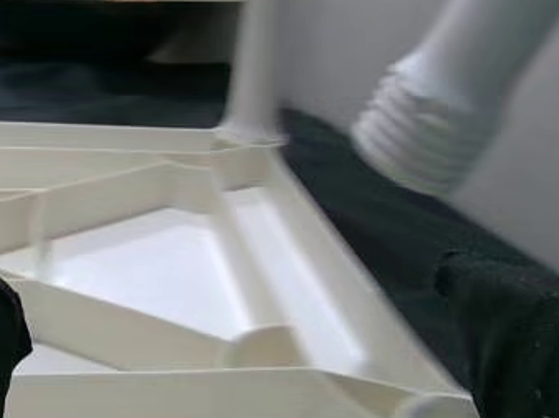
Q1. distance from camera to the surface at (310, 286)?
A: 0.358 meters
B: 0.676 meters
A1. A

Q2. Which is further off, the surface at (541, 255) or the surface at (531, 403)?
A: the surface at (541, 255)
B: the surface at (531, 403)
A2. A

Q3. distance from camera to the surface at (114, 204)?
A: 0.232 meters
B: 0.136 meters
C: 0.394 meters
D: 0.080 meters
A3. C

Q4. Which lies at the greater depth: the surface at (144, 318) or the surface at (119, 169)?
A: the surface at (144, 318)
B: the surface at (119, 169)
A4. B

Q5. please estimate depth for the surface at (65, 202)
A: 1.244 meters
B: 0.673 meters
C: 0.364 meters
D: 2.298 meters
A5. C

